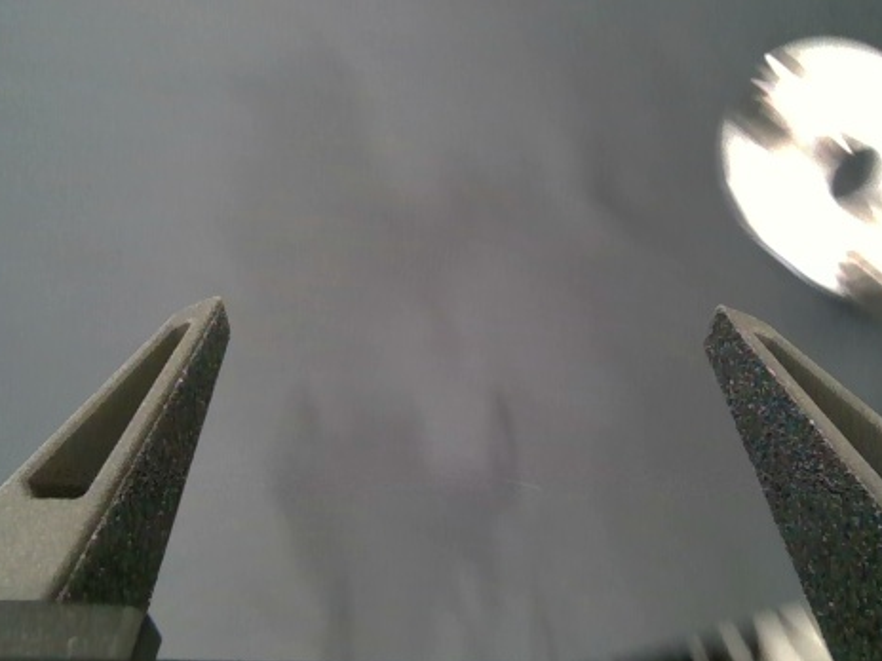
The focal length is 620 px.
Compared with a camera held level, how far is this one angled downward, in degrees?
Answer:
82°
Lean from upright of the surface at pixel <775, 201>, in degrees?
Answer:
85°
